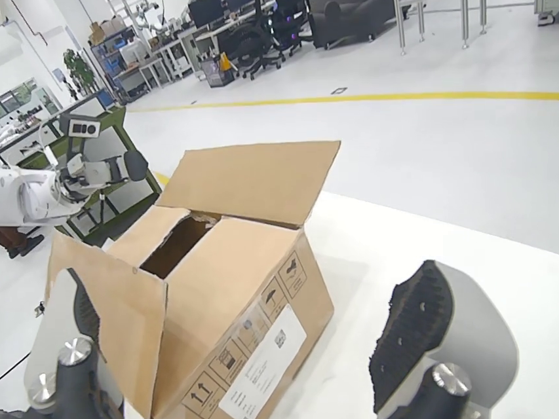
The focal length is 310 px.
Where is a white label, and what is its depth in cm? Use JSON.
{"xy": [270, 361], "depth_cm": 33.9}
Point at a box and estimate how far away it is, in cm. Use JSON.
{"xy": [212, 301], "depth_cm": 31.5}
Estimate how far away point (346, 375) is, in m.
0.368
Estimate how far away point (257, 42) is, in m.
4.319
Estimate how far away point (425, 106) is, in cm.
203.2
